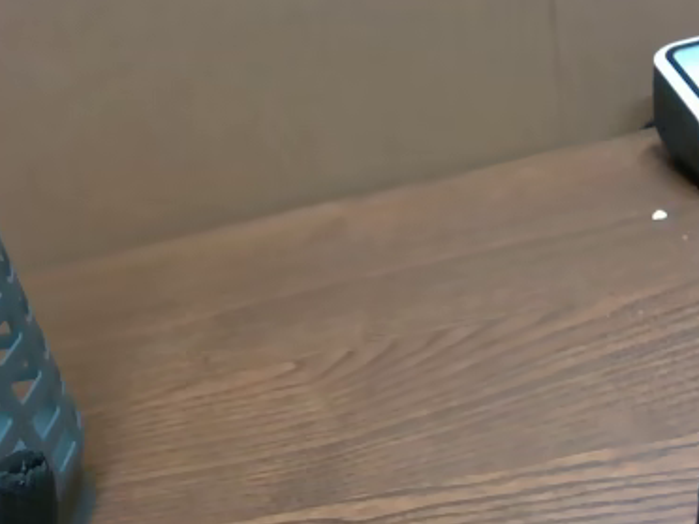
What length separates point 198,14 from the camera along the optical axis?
56.2 cm

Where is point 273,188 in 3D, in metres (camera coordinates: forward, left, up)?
(0.638, 0.078, 0.076)

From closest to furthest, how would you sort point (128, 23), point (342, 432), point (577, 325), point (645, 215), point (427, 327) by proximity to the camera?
point (342, 432) < point (577, 325) < point (427, 327) < point (645, 215) < point (128, 23)

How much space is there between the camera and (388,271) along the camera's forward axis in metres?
0.482

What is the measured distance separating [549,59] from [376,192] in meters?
0.207

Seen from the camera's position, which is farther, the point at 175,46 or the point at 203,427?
the point at 175,46

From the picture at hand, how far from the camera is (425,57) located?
0.572 meters

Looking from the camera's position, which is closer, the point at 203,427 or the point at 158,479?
the point at 158,479

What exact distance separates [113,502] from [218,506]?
0.066m

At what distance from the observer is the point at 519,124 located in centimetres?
59.8

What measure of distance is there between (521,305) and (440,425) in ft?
0.376

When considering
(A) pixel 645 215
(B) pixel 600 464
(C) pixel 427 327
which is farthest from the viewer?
(A) pixel 645 215

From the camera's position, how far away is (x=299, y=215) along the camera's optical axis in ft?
2.044

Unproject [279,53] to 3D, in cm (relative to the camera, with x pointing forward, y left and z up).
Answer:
(57.6, 6.5, 19.5)

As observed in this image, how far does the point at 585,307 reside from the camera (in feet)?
1.255

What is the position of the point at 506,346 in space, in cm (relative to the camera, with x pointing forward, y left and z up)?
(37.0, -9.6, -5.2)

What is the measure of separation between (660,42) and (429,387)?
0.421m

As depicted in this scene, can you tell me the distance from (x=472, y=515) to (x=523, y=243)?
0.802 feet

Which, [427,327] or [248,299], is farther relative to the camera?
[248,299]

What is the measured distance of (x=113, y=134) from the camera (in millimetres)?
618

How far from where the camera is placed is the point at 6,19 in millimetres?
571

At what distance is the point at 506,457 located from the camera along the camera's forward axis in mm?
299

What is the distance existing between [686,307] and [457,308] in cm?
14.1
